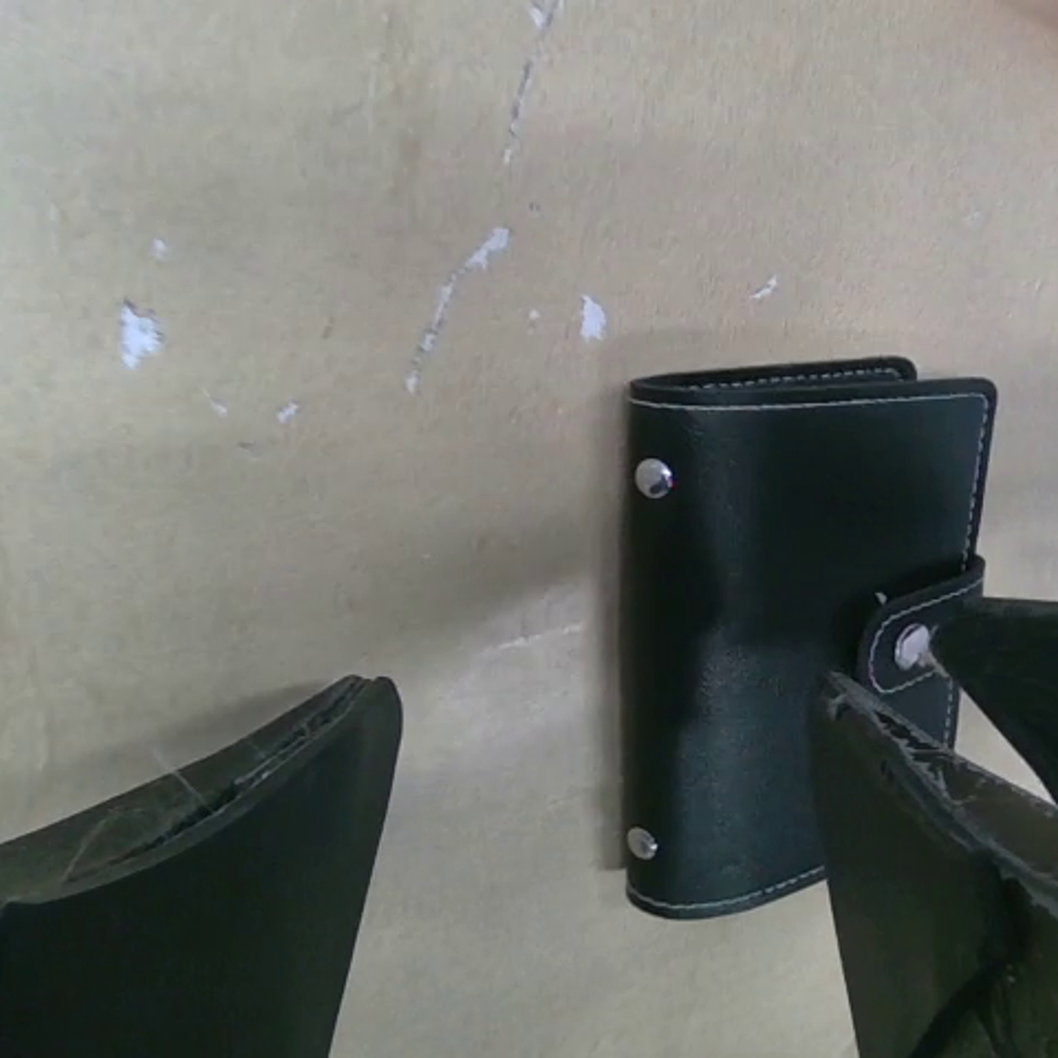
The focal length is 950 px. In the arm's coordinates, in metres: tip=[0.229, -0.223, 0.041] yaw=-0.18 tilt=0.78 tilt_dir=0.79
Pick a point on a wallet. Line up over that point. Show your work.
Wallet: at (805, 463)
Where the gripper would land: (524, 643)
Error right in the picture ≈ 0.048 m
Error up in the picture ≈ 0.032 m
Picture right, in the arm's axes = (cos(yaw), sin(yaw)) = (cos(-0.18), sin(-0.18)) = (0.984, -0.179)
Picture up, in the arm's axes = (-sin(yaw), cos(yaw)) = (0.179, 0.984)
Move = error right · picture right + error up · picture up = 0.048 · (0.984, -0.179) + 0.032 · (0.179, 0.984) = (0.053, 0.023) m
Target = tip + move = (0.229, -0.223) + (0.053, 0.023) = (0.282, -0.200) m
Length of the move = √(0.053² + 0.023²) = 0.058 m
Lined up to begin with (within 0.02 m)? 0.058 ≥ 0.02, so no
